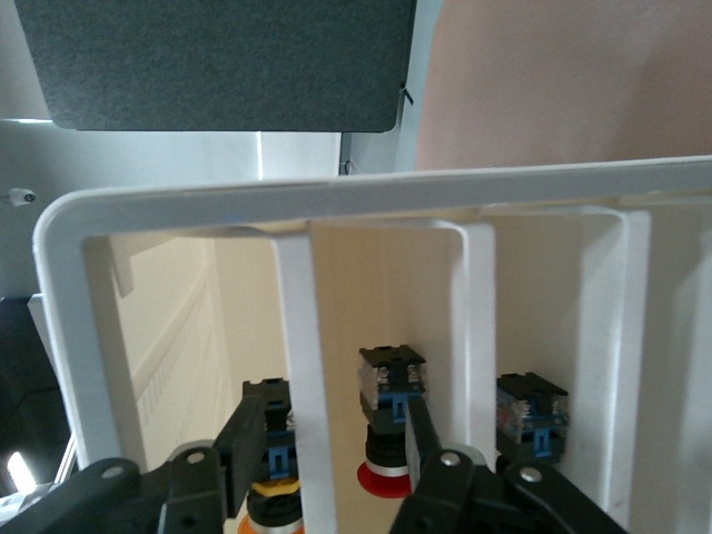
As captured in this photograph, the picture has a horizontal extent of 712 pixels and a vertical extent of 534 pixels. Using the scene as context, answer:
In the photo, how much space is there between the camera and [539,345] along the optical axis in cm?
23.5

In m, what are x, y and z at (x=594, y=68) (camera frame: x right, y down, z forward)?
(0.165, -0.143, 0.300)

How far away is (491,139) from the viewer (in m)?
0.433

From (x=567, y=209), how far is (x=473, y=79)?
13.29 inches

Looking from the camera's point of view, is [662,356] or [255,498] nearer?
[255,498]

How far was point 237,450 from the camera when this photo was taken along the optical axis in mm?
128

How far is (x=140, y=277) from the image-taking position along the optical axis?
17.3cm

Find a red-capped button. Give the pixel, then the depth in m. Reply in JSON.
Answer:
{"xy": [387, 473], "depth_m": 0.233}

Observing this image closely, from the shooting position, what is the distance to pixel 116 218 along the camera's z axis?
11.8 cm

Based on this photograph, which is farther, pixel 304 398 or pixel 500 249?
pixel 500 249

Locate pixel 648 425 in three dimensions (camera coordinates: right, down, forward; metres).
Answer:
(0.165, 0.088, 0.245)

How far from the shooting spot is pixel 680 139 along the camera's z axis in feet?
0.800

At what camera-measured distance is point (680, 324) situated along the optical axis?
8.74 inches

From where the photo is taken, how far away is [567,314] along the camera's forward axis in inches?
8.38

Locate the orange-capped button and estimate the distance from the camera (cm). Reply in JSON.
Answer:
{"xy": [277, 491], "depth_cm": 17.5}

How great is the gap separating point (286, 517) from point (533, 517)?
118mm

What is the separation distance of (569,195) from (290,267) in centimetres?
10.2

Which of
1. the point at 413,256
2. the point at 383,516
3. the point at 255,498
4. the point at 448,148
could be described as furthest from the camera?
the point at 448,148

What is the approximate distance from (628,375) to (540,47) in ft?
0.949
